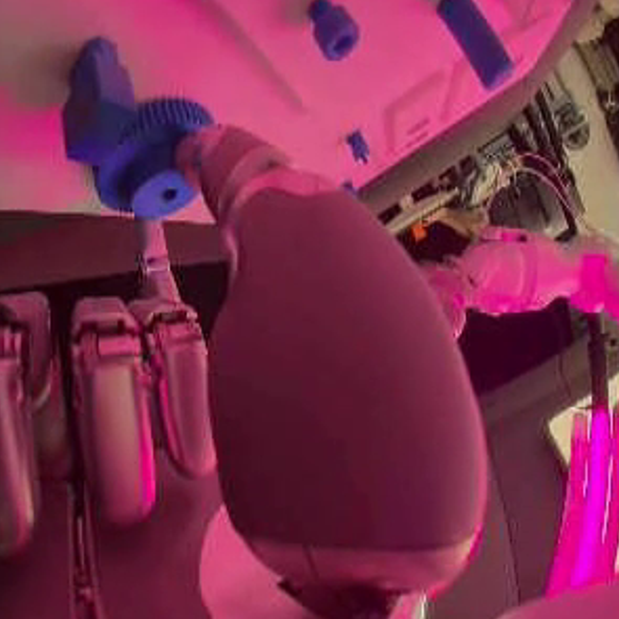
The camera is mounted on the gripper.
The distance from the camera to the surface at [76, 200] exceeds that to the surface at [47, 145] by 3.6 centimetres.
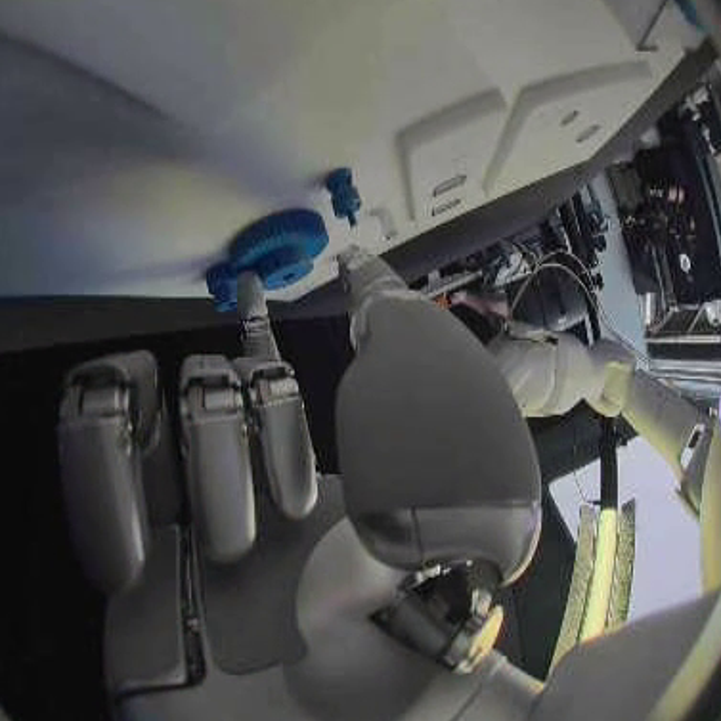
The distance from the camera to the surface at [402, 196] exceeds that to the surface at [458, 96] by 7.5 centimetres.
